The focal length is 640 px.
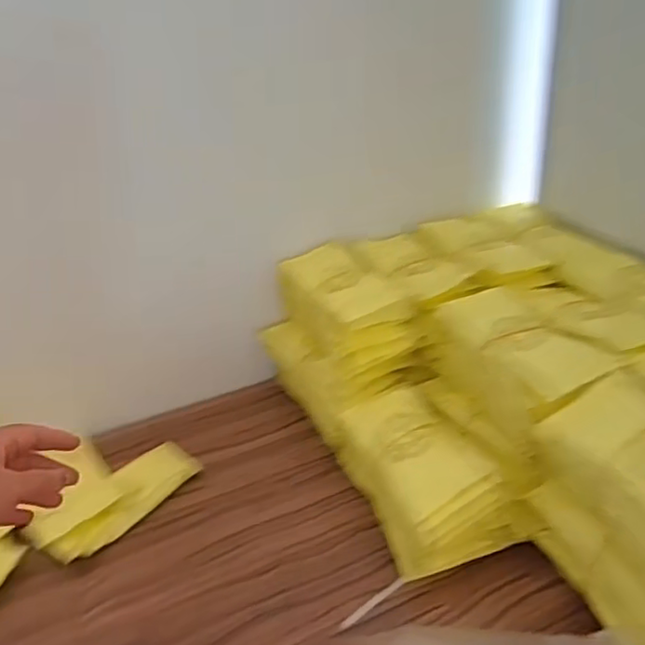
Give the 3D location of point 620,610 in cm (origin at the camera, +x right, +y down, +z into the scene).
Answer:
(22.6, 21.9, 48.3)

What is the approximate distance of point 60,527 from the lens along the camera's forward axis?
0.630 m

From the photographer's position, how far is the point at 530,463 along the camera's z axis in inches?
22.28

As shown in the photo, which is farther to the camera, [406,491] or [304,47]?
[304,47]

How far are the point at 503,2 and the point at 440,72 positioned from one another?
0.102 m

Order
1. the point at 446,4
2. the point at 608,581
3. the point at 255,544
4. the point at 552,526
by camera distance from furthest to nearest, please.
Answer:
the point at 446,4, the point at 255,544, the point at 552,526, the point at 608,581

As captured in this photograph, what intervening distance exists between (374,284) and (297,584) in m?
0.316

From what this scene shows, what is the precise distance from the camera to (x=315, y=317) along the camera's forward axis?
0.716 metres

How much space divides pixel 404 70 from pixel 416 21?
0.057 meters

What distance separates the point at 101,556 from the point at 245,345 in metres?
0.365

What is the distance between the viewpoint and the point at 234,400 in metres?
0.840

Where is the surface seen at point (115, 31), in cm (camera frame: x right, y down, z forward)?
(-26.6, -37.5, 82.2)

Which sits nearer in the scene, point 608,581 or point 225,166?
point 608,581

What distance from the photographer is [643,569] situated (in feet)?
1.461

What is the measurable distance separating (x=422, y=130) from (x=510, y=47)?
0.141 meters

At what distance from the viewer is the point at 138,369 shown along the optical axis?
871 millimetres

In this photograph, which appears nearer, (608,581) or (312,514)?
(608,581)

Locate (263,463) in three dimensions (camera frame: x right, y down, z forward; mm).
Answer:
(-66, 159, 713)

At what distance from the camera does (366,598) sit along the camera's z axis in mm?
555

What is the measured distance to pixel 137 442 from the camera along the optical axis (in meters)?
0.761

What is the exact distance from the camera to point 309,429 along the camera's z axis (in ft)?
2.532

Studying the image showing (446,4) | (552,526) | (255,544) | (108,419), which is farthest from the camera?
(108,419)

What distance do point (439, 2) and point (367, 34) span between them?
0.302 ft
